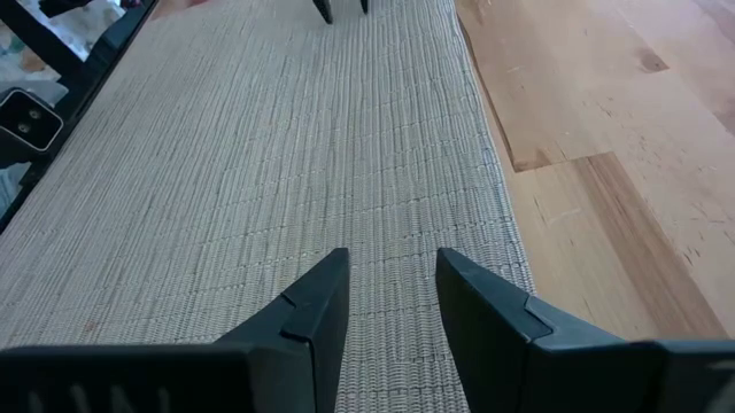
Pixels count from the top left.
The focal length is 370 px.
Should the jaws be shifted right to match up with the grey placemat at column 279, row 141? True or false?
=> False
What up/down adjustment of the end effector, in its own frame, centers it on the grey placemat? A rough figure will do.
=> 1 cm up
